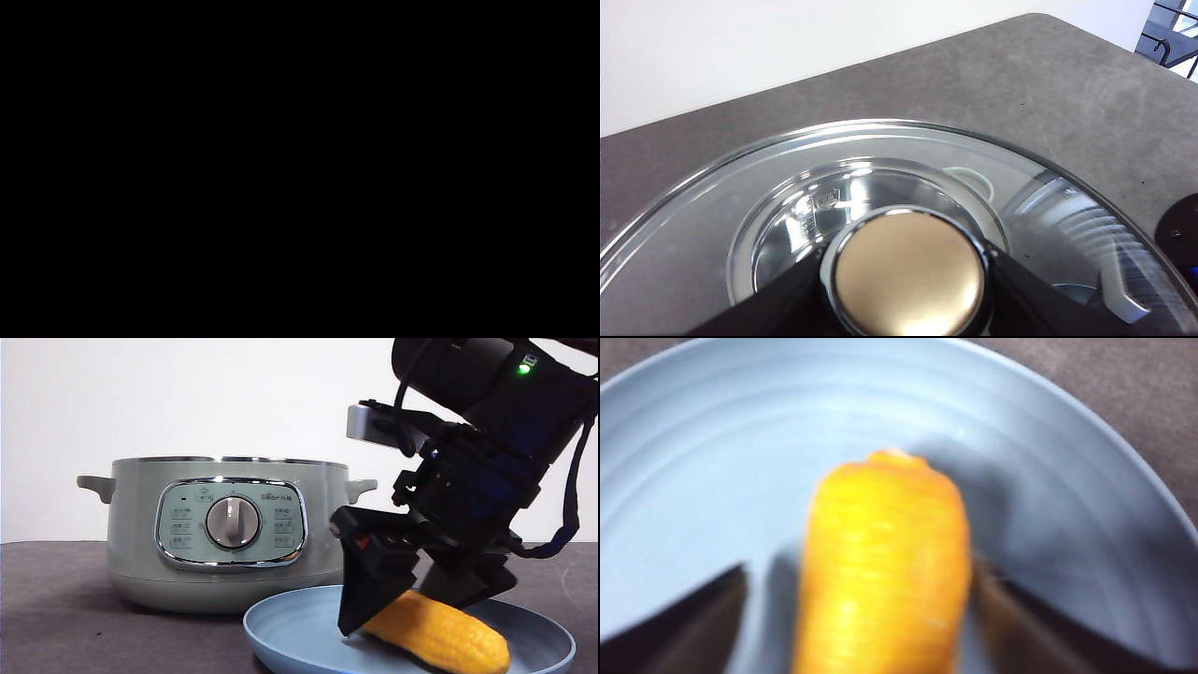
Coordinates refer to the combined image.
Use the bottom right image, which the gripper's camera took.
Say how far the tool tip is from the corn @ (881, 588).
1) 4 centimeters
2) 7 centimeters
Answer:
1
